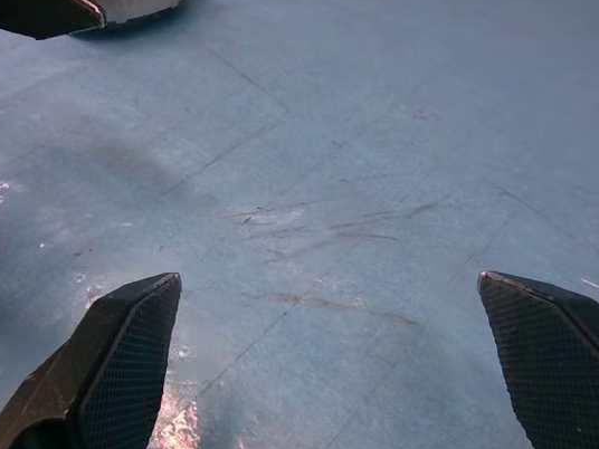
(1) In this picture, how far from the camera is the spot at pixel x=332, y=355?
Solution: 13.2 cm
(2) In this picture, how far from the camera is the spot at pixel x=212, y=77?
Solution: 23.6 cm
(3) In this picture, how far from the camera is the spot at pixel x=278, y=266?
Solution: 15.3 cm
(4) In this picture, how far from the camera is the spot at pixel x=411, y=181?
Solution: 18.1 cm
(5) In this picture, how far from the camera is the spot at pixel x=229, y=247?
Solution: 15.9 cm
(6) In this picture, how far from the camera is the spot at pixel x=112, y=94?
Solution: 22.9 cm
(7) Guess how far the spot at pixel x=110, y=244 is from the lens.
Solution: 16.0 cm
